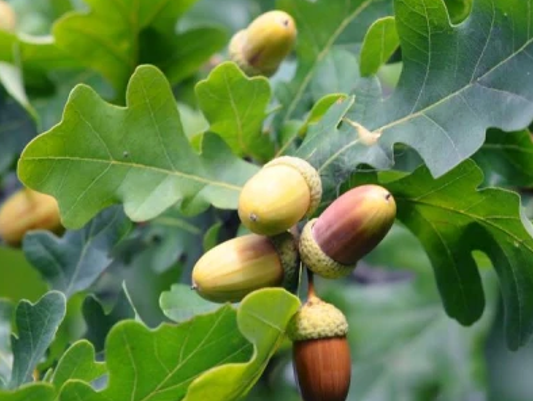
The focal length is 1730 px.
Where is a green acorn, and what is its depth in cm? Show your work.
Location: (246, 267)
Opposite edges: (192, 281), (296, 254)
Apparent span = √((296 - 192)² + (281 - 254)²) = 107 px
Real span ≈ 2.7 cm
Distance = focal length · real span / apparent span = 1730 · 2.7 / 107 = 43.7 cm
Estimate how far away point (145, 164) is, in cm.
45.6
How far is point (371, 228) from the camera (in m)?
0.432
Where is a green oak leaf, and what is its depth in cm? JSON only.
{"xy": [505, 247], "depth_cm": 45.3}
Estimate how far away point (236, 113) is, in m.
0.465
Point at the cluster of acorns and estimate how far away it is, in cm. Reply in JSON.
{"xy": [287, 256], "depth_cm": 44.4}
